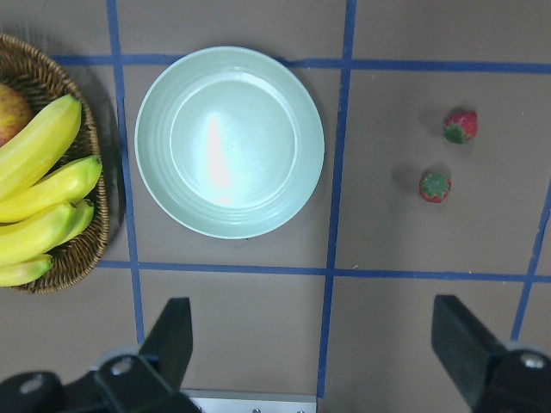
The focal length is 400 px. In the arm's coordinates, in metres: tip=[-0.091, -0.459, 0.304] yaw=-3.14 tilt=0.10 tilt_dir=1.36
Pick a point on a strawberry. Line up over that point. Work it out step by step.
Strawberry: pixel (461, 124)
Going straight down, the gripper lands at: (304, 162)
Offset right in the picture ~ 0.156 m
Offset up in the picture ~ 0.040 m
Picture right, in the arm's axes = (cos(yaw), sin(yaw)) = (cos(-3.14), sin(-3.14)) = (-1.000, -0.002)
Picture up, in the arm's axes = (-sin(yaw), cos(yaw)) = (0.002, -1.000)
Move = offset right * picture right + offset up * picture up = 0.156 * (-1.000, -0.002) + 0.040 * (0.002, -1.000) = (-0.156, -0.040) m
New position = tip + move = (-0.091, -0.459) + (-0.156, -0.040) = (-0.247, -0.499) m
Length of the move = sqrt((-0.156)**2 + (-0.040)**2) = 0.161 m
Already lined up (within 0.02 m)? 0.161 >= 0.02, so no
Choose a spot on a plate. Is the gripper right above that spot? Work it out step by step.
Plate: pixel (228, 139)
Going straight down, the gripper lands at: (304, 162)
Offset right in the picture ~ -0.081 m
Offset up in the picture ~ 0.024 m
Picture right, in the arm's axes = (cos(yaw), sin(yaw)) = (cos(-3.14), sin(-3.14)) = (-1.000, -0.002)
Picture up, in the arm's axes = (-sin(yaw), cos(yaw)) = (0.002, -1.000)
Move = offset right * picture right + offset up * picture up = -0.081 * (-1.000, -0.002) + 0.024 * (0.002, -1.000) = (0.081, -0.024) m
New position = tip + move = (-0.091, -0.459) + (0.081, -0.024) = (-0.010, -0.483) m
Length of the move = sqrt(0.081**2 + (-0.024)**2) = 0.084 m
Lined up (within 0.02 m)? 0.084 >= 0.02, so no
